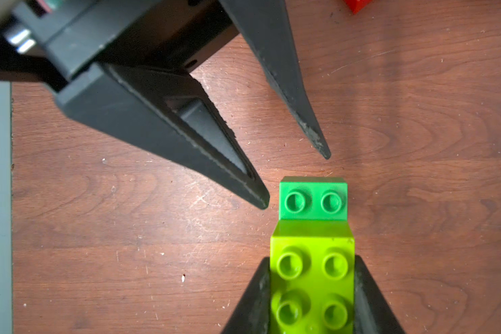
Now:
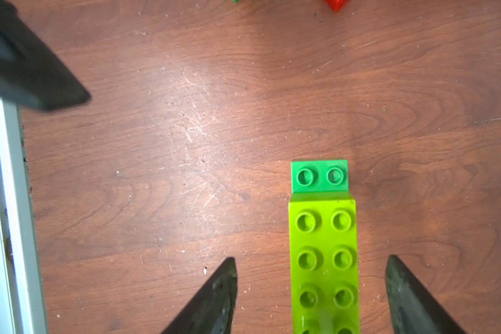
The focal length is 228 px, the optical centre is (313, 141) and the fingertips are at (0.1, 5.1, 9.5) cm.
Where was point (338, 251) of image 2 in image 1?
[330, 304]
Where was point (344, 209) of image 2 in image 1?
[340, 250]
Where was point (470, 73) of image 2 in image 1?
[498, 97]
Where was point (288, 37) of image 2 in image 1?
[300, 36]
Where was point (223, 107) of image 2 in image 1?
[222, 103]
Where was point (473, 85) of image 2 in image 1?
[500, 110]
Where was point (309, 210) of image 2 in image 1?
[296, 248]
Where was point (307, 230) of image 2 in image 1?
[291, 274]
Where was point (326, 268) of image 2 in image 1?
[314, 322]
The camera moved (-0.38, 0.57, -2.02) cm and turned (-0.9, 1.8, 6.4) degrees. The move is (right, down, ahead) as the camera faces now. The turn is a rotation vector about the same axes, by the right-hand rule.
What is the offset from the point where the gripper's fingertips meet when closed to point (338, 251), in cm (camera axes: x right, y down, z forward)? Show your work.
In image 1: (330, 304)
Lens distortion: small
Corrected for the turn = (330, 304) rotated by (0.9, -1.8, -6.4) degrees = (340, 296)
Parallax in y = 296 − 251 = 45 px
Pixels from centre = 296 − 141 = 155 px
Depth = (focal length × move down − pixels from centre × move ahead) ÷ parallax = (228 × 0.57 − 155 × (-2.02)) ÷ 45 = (129.96 − (-313.1)) ÷ 45 = 443.06 ÷ 45 = 9.8 cm
Right of the camera ≈ 1.1 cm
Down from the camera ≈ 4.5 cm
Offset = (right, down, depth) − fingertips = (1.1, 4.5, 9.8) − (0.1, 5.1, 9.5) = (1.0, -0.6, 0.3) cm
Would closing now pinch that exact spot? maybe
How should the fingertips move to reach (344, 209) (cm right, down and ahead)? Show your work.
In image 1: (340, 250)
Lens distortion: small
Corrected for the turn = (340, 250) rotated by (0.9, -1.8, -6.4) degrees = (344, 242)
Parallax in y = 242 − 209 = 33 px
Pixels from centre = 242 − 141 = 101 px
Depth = (focal length × move down − pixels from centre × move ahead) ÷ parallax = (228 × 0.57 − 101 × (-2.02)) ÷ 33 = (129.96 − (-204.02)) ÷ 33 = 333.98 ÷ 33 = 10.1 cm
Right of the camera ≈ 1.4 cm
Down from the camera ≈ 2.8 cm
Offset = (right, down, depth) − fingertips = (1.4, 2.8, 10.1) − (0.1, 5.1, 9.5) = (1.3, -2.3, 0.6) cm
Would closing now pinch that exact spot? no
